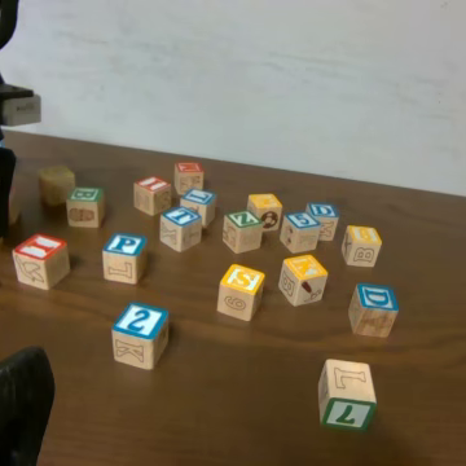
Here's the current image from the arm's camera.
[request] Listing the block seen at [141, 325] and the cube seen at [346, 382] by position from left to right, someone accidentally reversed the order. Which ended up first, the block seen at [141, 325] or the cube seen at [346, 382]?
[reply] the cube
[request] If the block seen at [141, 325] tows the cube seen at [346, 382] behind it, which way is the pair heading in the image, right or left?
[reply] left
